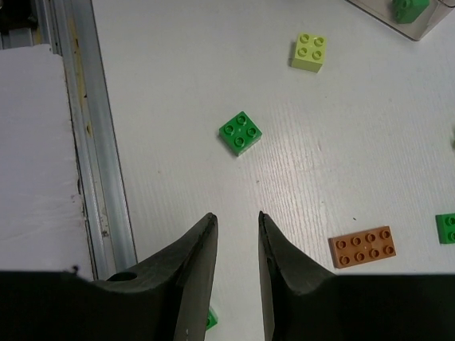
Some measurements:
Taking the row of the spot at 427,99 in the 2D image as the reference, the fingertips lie below it.
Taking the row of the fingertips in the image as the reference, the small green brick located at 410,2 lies above it.
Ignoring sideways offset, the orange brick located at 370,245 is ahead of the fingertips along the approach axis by 7 cm.
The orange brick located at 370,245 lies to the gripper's right.
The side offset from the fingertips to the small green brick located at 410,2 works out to 18 cm right.
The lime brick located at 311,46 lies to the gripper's right.
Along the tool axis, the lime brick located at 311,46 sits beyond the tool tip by 25 cm.
